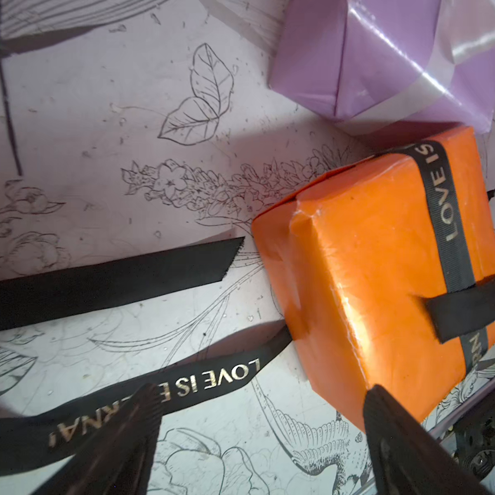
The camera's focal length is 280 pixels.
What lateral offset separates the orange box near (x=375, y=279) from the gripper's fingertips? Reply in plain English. Roughly 5.6 cm right for the orange box near (x=375, y=279).
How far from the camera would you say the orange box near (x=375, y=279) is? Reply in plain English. 13.9 cm or so.
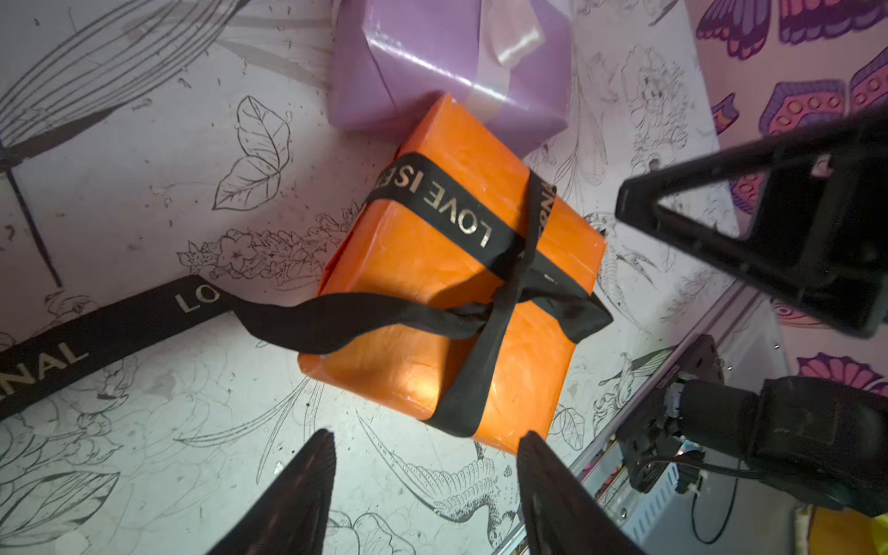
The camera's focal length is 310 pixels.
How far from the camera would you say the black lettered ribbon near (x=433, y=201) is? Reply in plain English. 14.3 cm or so.
